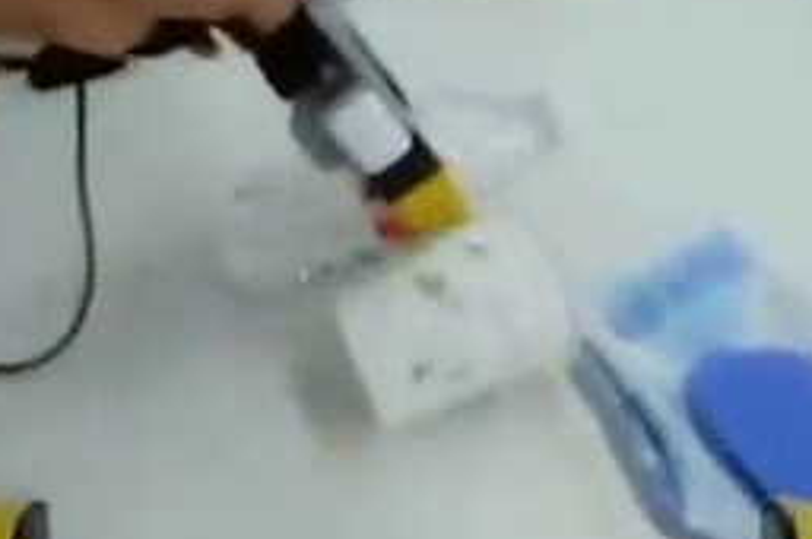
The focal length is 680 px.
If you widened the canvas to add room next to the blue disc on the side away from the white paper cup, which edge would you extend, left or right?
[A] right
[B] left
[A] right

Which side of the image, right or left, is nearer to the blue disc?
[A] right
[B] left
[A] right

